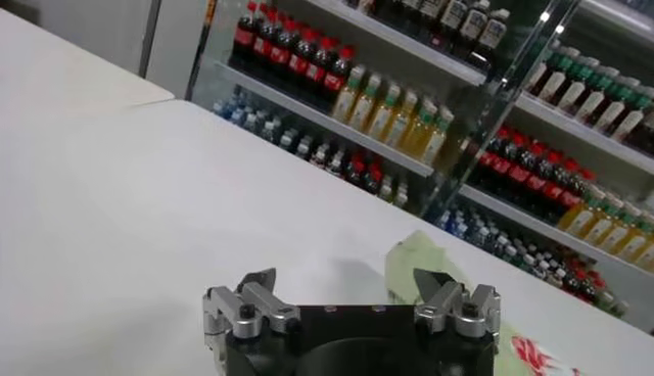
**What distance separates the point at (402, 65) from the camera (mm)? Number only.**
1439

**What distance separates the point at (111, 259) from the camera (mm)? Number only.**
260

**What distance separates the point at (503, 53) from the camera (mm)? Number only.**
1093

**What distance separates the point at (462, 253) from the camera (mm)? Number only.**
516

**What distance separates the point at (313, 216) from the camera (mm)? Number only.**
432

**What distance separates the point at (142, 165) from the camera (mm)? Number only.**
375

